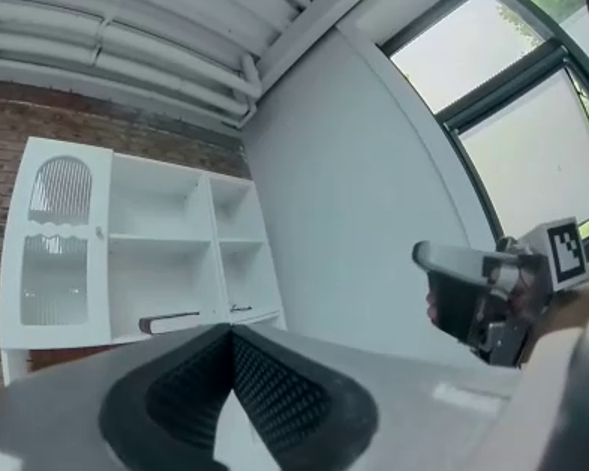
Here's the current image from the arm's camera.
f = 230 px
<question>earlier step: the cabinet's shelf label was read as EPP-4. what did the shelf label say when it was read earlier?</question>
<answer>it said EPP-4</answer>
<question>Work out how far point (x=240, y=186) is from the camera's viewpoint.</question>
<answer>107.1 centimeters.</answer>
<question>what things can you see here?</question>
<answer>there's a white cabinet with a glass-paneled door, a book-like item on a shelf, a brick wall, a pale wall, ceiling pipes, windows, a gripper's fingers and another device with a square marker.</answer>
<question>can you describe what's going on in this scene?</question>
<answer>a gripper with dark fingers points toward a white cabinet with open shelves, set against a brick wall. on the right, another gripper-like device with a black and white square marker is near a window. white pipes run along the ceiling.</answer>
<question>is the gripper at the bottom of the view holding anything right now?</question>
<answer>no, its dark textured fingers look empty.</answer>
<question>The book @ (x=170, y=320) is how far from the camera?</question>
<answer>56.9 centimeters.</answer>
<question>Work out whether point (x=56, y=221) or point (x=307, y=414) is the more distant one.</question>
<answer>Point (x=56, y=221).</answer>
